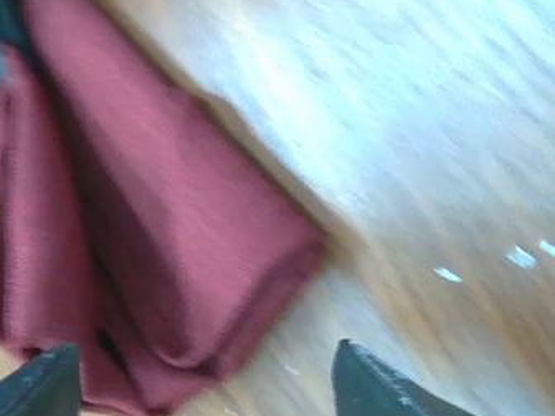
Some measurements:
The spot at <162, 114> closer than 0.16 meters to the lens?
No.

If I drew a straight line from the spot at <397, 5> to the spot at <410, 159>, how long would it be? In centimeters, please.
About 4.1 centimeters.

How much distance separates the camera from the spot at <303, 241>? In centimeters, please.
About 19.2 centimeters.

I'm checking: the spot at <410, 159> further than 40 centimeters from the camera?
No.

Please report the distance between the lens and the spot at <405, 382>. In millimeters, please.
About 118 millimeters.

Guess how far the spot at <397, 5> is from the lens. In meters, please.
About 0.186 meters.

